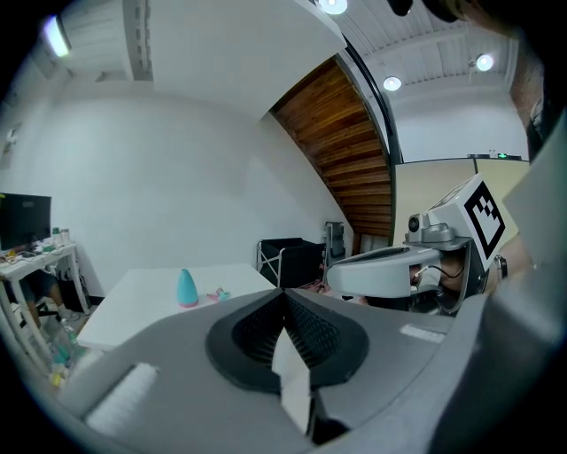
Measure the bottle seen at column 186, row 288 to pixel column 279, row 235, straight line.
162 centimetres.
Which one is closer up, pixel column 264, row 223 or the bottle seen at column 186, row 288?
The bottle seen at column 186, row 288.
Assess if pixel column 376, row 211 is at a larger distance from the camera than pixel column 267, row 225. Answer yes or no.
Yes.
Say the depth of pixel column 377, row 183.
197 centimetres.
